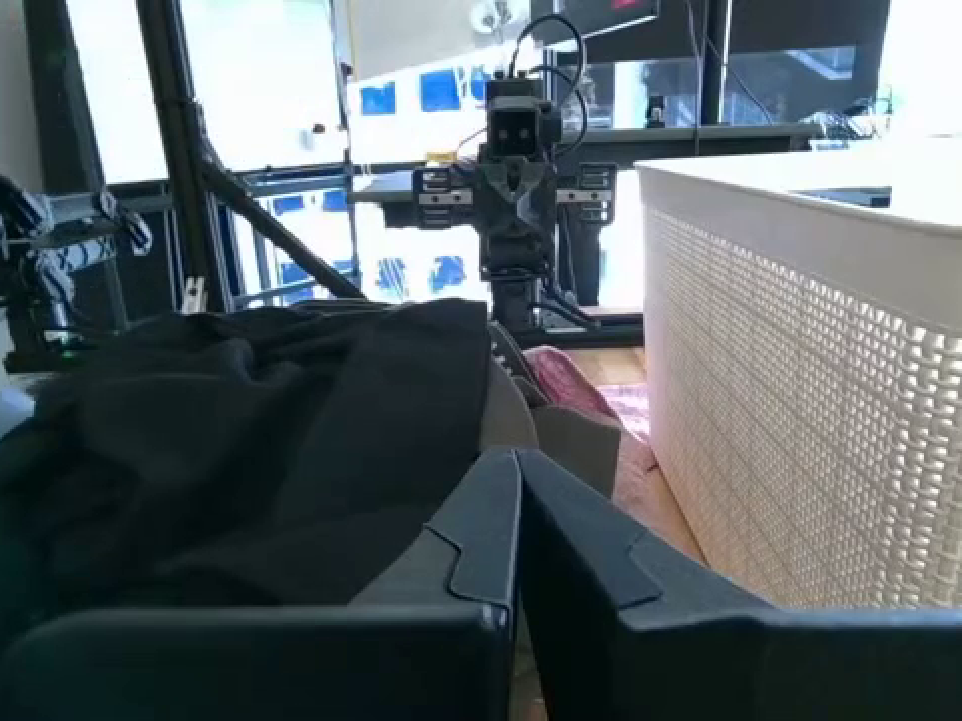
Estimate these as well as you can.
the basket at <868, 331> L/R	right
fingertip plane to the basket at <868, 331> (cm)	8.1
